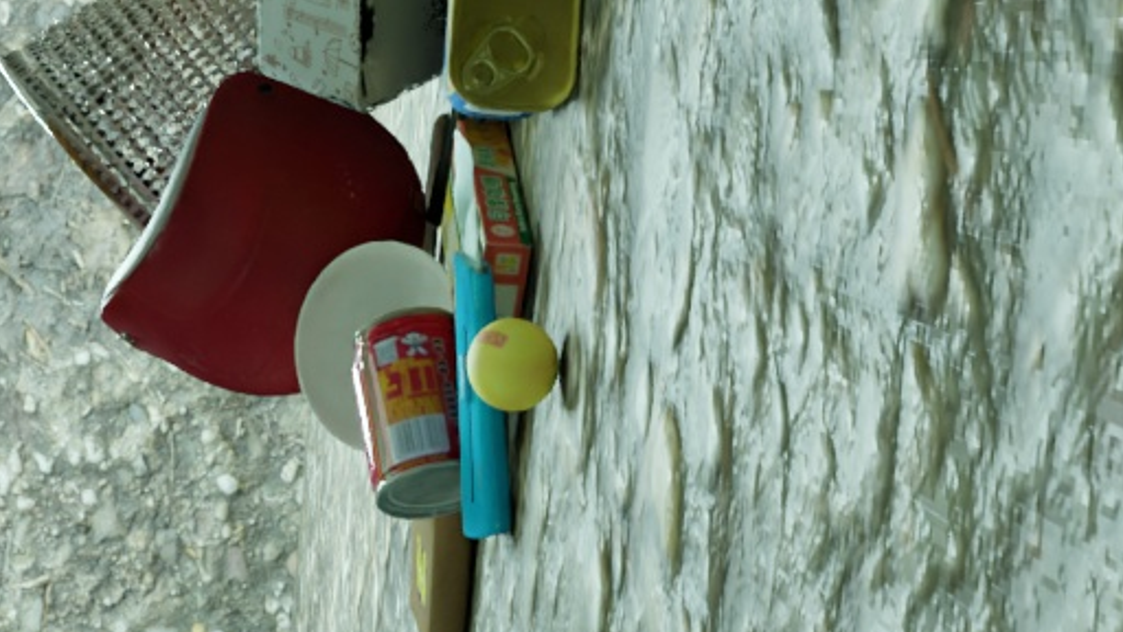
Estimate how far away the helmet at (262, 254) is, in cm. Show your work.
Opposite edges: (350, 108), (203, 382)
Physical size ≈ 19.4 cm
Apparent size = sqrt((350 - 203)^2 + (382 - 108)^2) = 311 px
Focal length ≈ 2010 px
Distance = focal length * physical size / apparent size = 2010 * 19.4 / 311 = 125.4 cm
